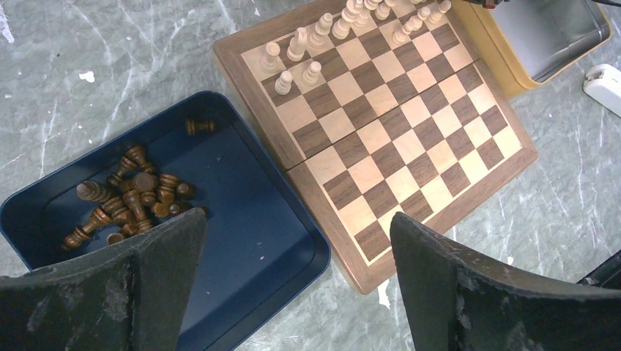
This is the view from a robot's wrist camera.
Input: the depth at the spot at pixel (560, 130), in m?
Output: 0.443
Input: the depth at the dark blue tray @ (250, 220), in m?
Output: 0.309
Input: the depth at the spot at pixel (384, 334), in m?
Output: 0.332
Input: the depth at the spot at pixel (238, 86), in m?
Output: 0.303
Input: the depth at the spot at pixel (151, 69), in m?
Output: 0.308
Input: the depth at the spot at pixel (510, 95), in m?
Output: 0.392
